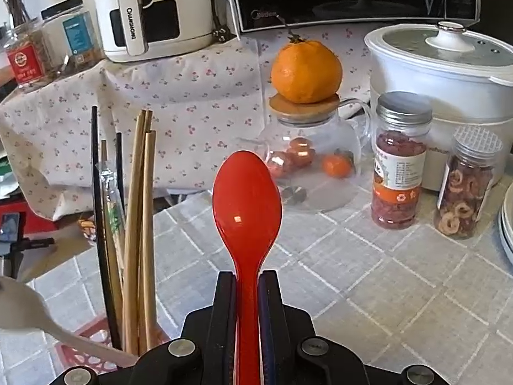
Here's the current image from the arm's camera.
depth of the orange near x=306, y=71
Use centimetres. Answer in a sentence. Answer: The distance between the lens and the orange near x=306, y=71 is 33.8 centimetres.
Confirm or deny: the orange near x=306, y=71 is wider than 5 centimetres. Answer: yes
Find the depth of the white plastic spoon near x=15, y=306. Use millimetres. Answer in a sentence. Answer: From the viewpoint of this photo, the white plastic spoon near x=15, y=306 is 135 millimetres away.
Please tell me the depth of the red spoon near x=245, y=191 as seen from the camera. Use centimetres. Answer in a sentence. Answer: The red spoon near x=245, y=191 lies at roughly 12.9 centimetres from the camera.
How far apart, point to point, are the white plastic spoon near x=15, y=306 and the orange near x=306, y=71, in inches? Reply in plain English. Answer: Straight-line distance, the white plastic spoon near x=15, y=306 to the orange near x=306, y=71: 12.9 inches.
